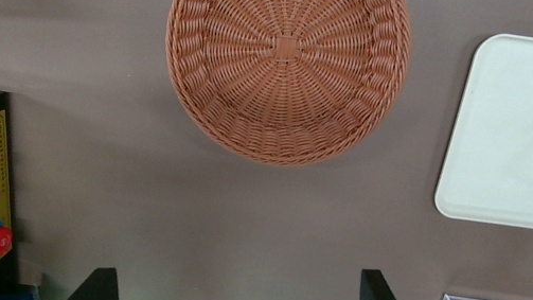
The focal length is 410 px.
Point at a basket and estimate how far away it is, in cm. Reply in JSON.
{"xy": [287, 27], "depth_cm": 52.1}
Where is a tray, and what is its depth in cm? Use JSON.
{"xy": [530, 85], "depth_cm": 54.5}
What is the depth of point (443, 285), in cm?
65.3
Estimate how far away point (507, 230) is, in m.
0.617
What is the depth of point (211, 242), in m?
0.645
